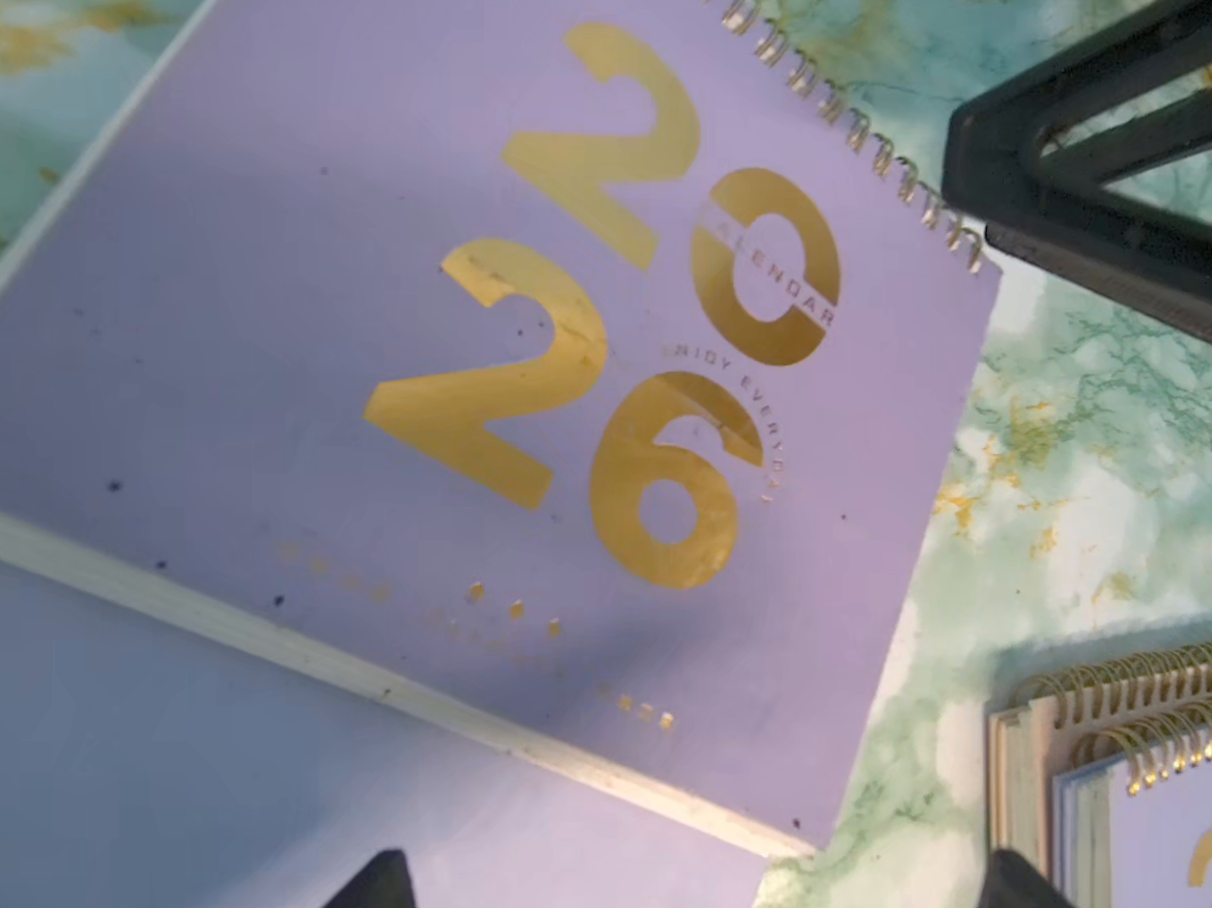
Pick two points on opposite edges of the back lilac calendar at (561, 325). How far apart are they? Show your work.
True span ~ 15.6 cm
Edge pixels: (97, 147), (940, 472)
Span in the image = sqrt((940 - 97)**2 + (472 - 147)**2) = 903 px
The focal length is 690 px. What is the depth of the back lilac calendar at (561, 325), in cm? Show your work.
Distance = focal length * true span / span in the image = 690 * 15.6 / 903 = 11.9 cm
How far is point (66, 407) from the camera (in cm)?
8.7
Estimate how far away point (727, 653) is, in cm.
13.2
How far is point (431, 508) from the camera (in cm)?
10.7
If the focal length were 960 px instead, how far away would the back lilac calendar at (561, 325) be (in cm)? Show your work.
Distance = focal length * true span / span in the image = 960 * 15.6 / 903 = 16.6 cm
